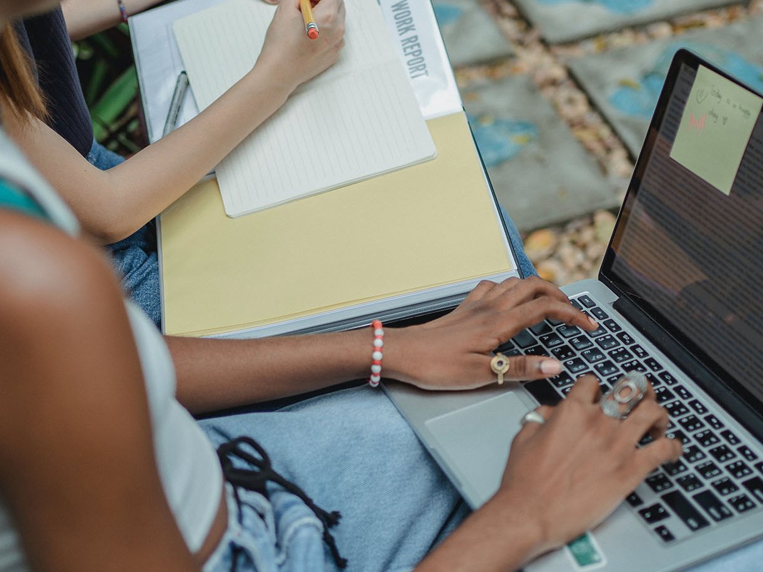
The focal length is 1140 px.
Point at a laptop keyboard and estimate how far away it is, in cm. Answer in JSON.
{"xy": [696, 423], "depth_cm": 81.8}
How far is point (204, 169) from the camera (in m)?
1.015
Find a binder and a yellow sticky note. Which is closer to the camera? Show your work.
Binder: at (336, 250), depth ≈ 95.9 cm
Yellow sticky note: at (715, 128), depth ≈ 79.9 cm
Compare the depths: 79.9 < 95.9
Closer to the camera: yellow sticky note
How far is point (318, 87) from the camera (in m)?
1.067
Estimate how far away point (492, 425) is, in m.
0.832
